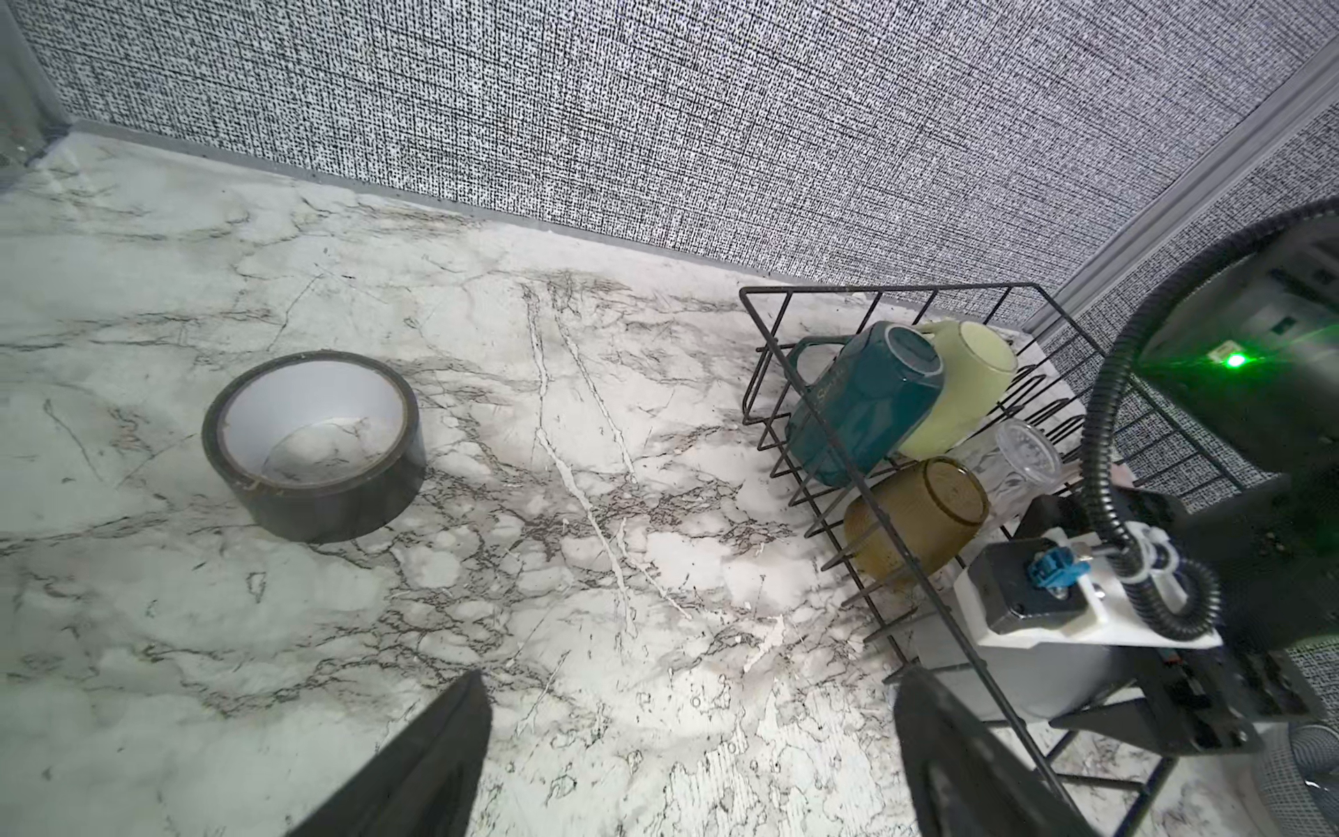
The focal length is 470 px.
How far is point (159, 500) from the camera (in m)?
0.250
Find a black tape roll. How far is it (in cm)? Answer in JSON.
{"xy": [314, 437], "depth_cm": 29.4}
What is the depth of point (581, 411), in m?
0.375
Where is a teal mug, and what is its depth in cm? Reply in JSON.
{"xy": [876, 390], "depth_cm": 32.4}
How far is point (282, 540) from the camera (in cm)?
25.8
